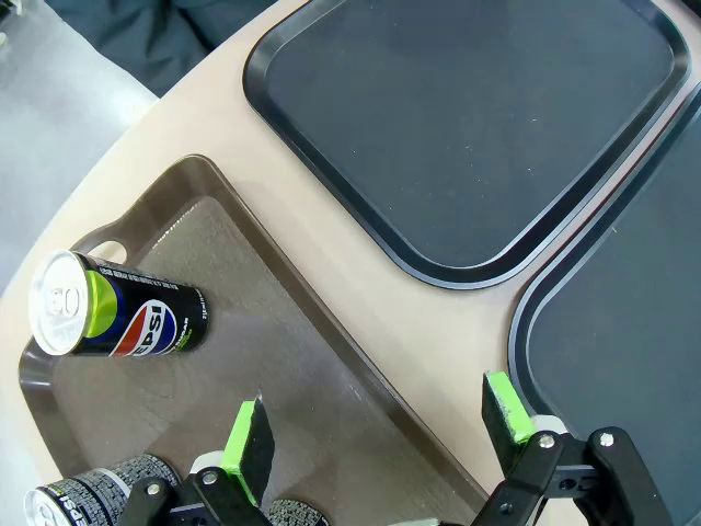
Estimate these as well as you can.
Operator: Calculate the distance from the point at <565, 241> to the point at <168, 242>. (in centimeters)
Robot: 27.9 centimeters.
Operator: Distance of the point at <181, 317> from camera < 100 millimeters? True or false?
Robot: False.
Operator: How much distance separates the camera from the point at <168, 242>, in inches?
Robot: 10.7 inches.
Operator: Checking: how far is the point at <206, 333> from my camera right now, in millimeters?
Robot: 258 millimeters.
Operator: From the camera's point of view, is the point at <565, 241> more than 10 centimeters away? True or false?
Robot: True.
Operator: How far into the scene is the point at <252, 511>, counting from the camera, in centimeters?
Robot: 7.6 centimeters.
